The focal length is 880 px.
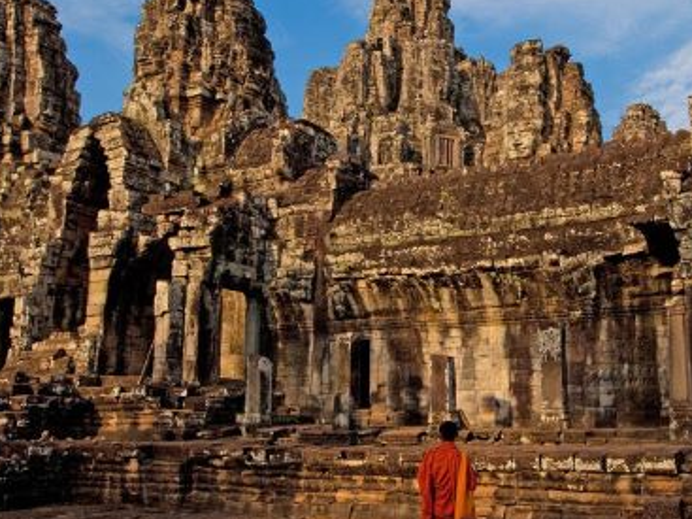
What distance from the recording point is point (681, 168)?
14.3 m

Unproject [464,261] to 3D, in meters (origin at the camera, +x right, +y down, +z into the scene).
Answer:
(2.37, 0.04, 17.24)

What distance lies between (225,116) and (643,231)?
18.6m

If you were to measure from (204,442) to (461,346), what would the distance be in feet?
19.3

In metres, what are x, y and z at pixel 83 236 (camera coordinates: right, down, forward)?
(-6.90, -0.64, 25.00)

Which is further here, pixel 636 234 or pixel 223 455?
pixel 636 234

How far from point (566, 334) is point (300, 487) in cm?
656

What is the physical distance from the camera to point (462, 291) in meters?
17.3

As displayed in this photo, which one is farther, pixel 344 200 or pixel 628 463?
pixel 344 200

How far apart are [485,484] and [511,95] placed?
24578mm

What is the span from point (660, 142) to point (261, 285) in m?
9.05

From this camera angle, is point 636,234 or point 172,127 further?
point 172,127

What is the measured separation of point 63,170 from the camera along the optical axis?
2506 centimetres

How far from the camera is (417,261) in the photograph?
18.0 meters

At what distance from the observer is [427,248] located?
59.6ft

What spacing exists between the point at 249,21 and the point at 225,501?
23075 millimetres

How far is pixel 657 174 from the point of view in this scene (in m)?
15.5

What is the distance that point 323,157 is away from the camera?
2450 cm

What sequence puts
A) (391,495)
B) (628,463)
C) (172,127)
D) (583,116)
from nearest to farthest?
(628,463) → (391,495) → (172,127) → (583,116)

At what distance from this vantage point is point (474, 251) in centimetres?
1728

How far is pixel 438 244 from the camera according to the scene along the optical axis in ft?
59.2

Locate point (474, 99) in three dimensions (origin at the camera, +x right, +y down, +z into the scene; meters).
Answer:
(8.71, -10.87, 58.52)

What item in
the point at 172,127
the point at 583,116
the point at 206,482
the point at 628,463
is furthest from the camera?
the point at 583,116
